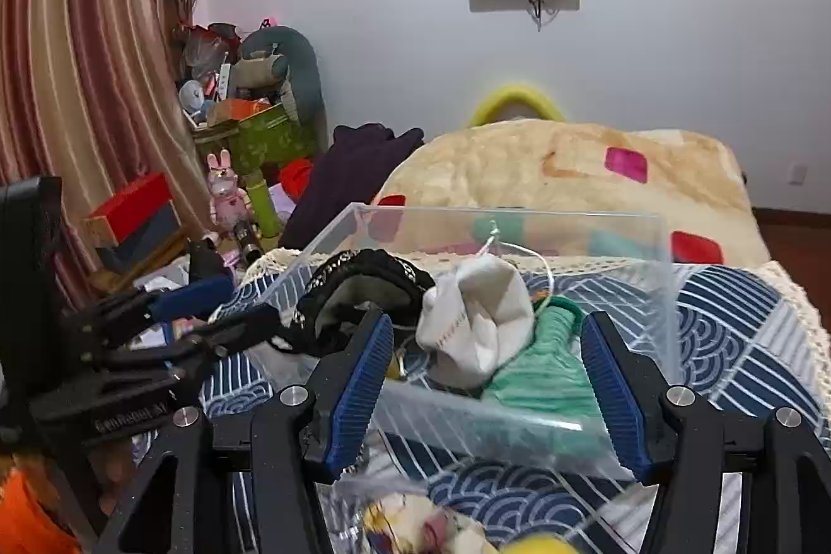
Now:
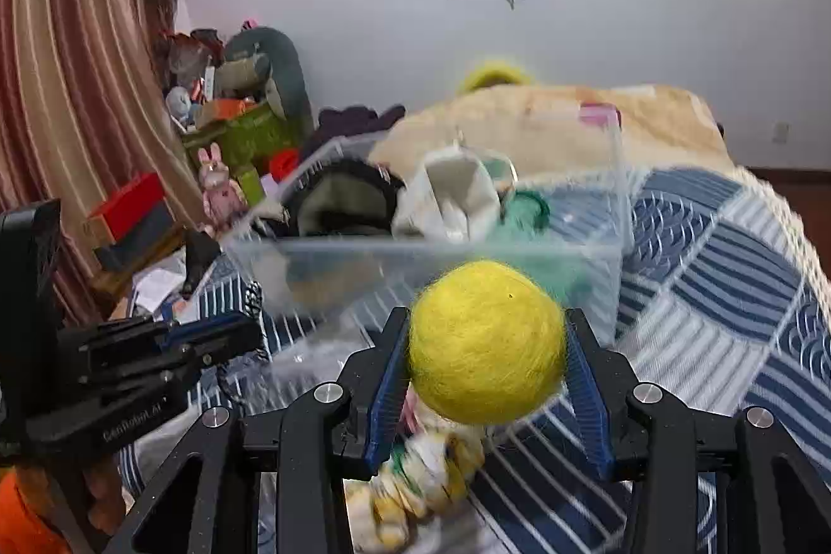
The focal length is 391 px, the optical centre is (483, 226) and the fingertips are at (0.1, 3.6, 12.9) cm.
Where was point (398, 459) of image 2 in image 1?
out of view
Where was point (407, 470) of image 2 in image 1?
out of view
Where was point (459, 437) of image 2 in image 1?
out of view
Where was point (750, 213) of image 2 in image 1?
[784, 336]
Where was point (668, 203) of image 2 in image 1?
[705, 319]
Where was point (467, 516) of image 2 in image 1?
out of view
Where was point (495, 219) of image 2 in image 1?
[527, 332]
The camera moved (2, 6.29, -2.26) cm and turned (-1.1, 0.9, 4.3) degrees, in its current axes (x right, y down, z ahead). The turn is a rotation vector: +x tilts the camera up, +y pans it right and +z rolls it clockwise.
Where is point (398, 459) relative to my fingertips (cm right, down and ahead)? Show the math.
In image 1: out of view, so can't triangulate
Depth ≈ 14.0 cm
Right of the camera ≈ -3.6 cm
Down from the camera ≈ 9.8 cm
From the fingertips = (right, down, depth) - fingertips = (-3.6, 9.8, 14.0) - (0.1, 3.6, 12.9) = (-3.7, 6.2, 1.1) cm
Would the fingertips close on that exact spot? no
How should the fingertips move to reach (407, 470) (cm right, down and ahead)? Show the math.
In image 1: out of view, so can't triangulate
Depth ≈ 13.5 cm
Right of the camera ≈ -3.1 cm
Down from the camera ≈ 10.0 cm
From the fingertips = (right, down, depth) - fingertips = (-3.1, 10.0, 13.5) - (0.1, 3.6, 12.9) = (-3.2, 6.4, 0.6) cm
Would the fingertips close on that exact spot? no
